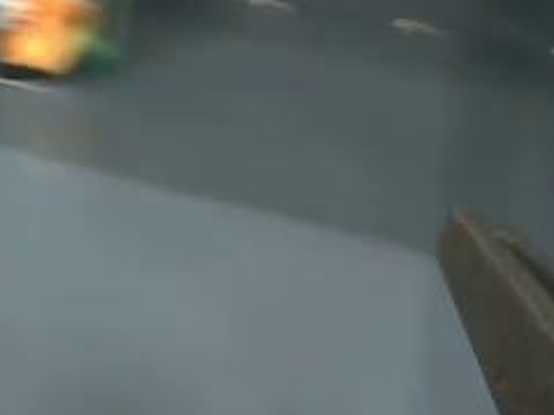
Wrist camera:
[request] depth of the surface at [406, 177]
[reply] 0.317 meters
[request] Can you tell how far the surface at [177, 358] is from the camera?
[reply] 0.221 meters
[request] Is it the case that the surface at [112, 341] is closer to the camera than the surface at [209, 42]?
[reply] Yes
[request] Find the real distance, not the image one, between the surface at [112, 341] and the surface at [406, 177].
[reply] 0.145 meters
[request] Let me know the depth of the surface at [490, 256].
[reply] 0.118 meters
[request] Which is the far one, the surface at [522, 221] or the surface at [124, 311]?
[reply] The surface at [522, 221]
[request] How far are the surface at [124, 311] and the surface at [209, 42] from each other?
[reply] 0.195 meters
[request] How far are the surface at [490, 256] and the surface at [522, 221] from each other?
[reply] 0.194 meters
